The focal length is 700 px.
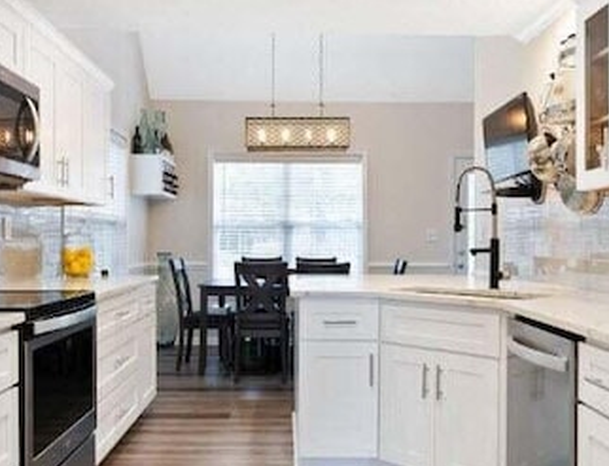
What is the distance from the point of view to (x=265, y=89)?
7.91 m

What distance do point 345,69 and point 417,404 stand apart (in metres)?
5.29

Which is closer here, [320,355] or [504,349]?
[504,349]

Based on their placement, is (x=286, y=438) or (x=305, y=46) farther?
(x=305, y=46)

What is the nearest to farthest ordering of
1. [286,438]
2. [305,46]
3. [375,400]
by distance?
1. [375,400]
2. [286,438]
3. [305,46]

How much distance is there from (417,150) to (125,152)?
317cm

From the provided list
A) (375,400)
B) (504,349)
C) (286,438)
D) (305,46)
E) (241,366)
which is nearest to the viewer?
(504,349)

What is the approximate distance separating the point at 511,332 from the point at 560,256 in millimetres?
1079

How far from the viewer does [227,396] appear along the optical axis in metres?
5.07

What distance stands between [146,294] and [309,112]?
4.05 metres

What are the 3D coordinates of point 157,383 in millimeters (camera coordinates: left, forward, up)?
(1104, 5530, -1154)

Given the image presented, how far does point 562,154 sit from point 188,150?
551 cm

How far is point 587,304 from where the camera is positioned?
257cm

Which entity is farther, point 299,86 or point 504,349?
point 299,86

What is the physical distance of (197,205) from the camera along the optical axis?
26.3 feet

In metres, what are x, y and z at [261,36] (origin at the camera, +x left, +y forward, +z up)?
(0.42, 7.33, 2.01)

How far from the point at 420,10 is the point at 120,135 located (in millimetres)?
3375

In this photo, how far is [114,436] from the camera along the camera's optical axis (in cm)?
365

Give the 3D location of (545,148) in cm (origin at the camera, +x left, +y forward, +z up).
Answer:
(-115, 323, 40)

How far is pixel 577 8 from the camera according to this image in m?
2.87

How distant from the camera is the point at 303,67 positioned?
7.66m

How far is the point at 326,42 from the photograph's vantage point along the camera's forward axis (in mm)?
7369

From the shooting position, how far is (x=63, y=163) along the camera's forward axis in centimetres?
390
